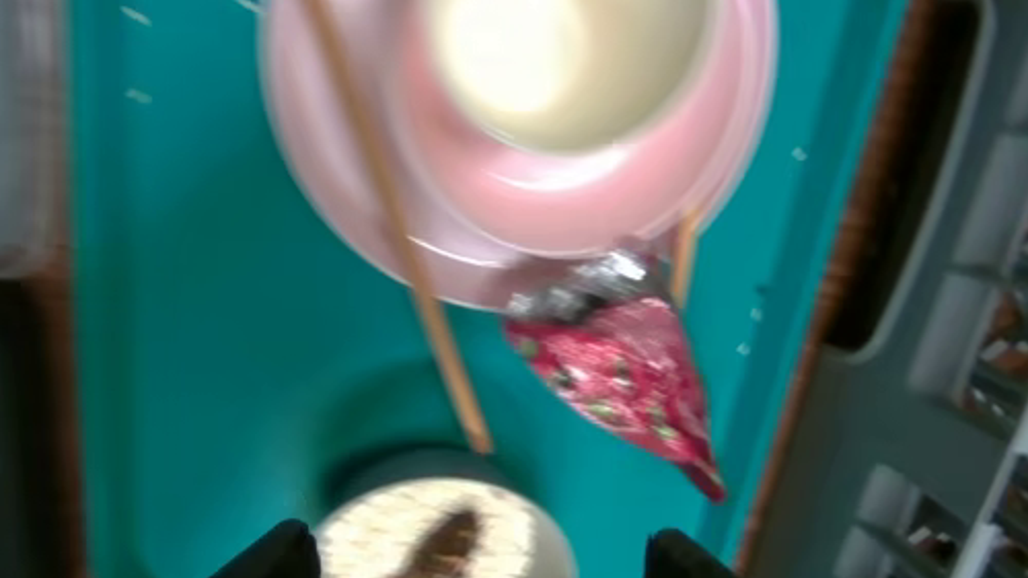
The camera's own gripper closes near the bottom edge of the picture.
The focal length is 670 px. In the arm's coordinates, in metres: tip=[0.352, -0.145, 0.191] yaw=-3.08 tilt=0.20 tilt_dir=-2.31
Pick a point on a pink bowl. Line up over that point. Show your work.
Pink bowl: pixel (552, 204)
Going straight down, the gripper lands at: (416, 272)
Error right in the picture ≈ 0.045 m
Error up in the picture ≈ 0.028 m
Picture right, in the arm's axes = (cos(yaw), sin(yaw)) = (cos(-3.08), sin(-3.08)) = (-0.998, -0.062)
Picture up, in the arm's axes = (-sin(yaw), cos(yaw)) = (0.062, -0.998)
Move = error right * picture right + error up * picture up = 0.045 * (-0.998, -0.062) + 0.028 * (0.062, -0.998) = (-0.043, -0.031) m
Target = tip + move = (0.352, -0.145) + (-0.043, -0.031) = (0.309, -0.176) m
Length of the move = sqrt((-0.043)^2 + (-0.031)^2) = 0.053 m
Lined up already (within 0.02 m)? 0.053 >= 0.02, so no
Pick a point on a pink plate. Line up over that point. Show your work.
Pink plate: pixel (478, 266)
Going straight down, the gripper lands at: (416, 272)
Error right in the picture ≈ 0.026 m
Error up in the picture ≈ -0.003 m
Picture right, in the arm's axes = (cos(yaw), sin(yaw)) = (cos(-3.08), sin(-3.08)) = (-0.998, -0.062)
Picture up, in the arm's axes = (-sin(yaw), cos(yaw)) = (0.062, -0.998)
Move = error right * picture right + error up * picture up = 0.026 * (-0.998, -0.062) + (-0.003) * (0.062, -0.998) = (-0.026, 0.001) m
Target = tip + move = (0.352, -0.145) + (-0.026, 0.001) = (0.326, -0.144) m
Length of the move = sqrt((-0.026)^2 + 0.001^2) = 0.026 m
Lined up already (within 0.02 m)? 0.026 >= 0.02, so no
